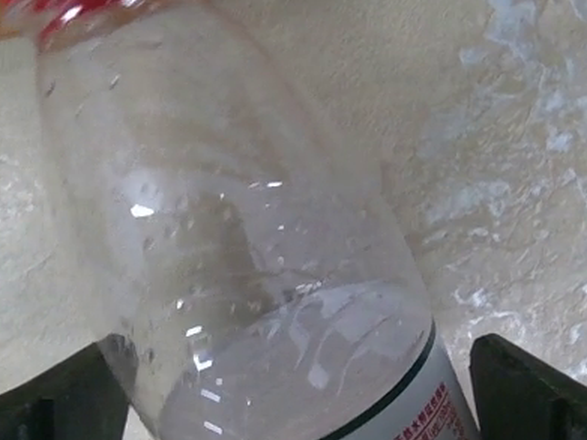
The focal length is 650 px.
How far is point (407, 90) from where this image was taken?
0.161 meters

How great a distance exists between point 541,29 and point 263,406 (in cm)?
11.4

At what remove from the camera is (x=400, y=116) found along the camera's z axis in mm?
162

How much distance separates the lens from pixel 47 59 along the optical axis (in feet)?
0.378

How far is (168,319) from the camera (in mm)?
108

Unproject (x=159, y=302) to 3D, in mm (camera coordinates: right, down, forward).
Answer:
(-22, 14, 108)

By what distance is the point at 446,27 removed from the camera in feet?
0.520

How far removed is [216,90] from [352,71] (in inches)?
2.13

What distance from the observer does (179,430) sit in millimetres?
108

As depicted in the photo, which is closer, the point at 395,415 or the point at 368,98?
the point at 395,415

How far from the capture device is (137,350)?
110 mm

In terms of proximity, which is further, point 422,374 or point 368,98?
point 368,98

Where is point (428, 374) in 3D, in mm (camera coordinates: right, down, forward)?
(23, 27, 109)

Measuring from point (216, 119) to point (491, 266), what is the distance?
0.093 m

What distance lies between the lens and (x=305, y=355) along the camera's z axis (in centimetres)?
10.6

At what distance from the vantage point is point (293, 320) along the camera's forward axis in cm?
10.8

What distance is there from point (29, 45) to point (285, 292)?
93 millimetres

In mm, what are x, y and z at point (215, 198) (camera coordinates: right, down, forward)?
(-13, -3, 110)

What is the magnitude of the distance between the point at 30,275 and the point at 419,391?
10.8cm

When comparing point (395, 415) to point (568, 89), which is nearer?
point (395, 415)
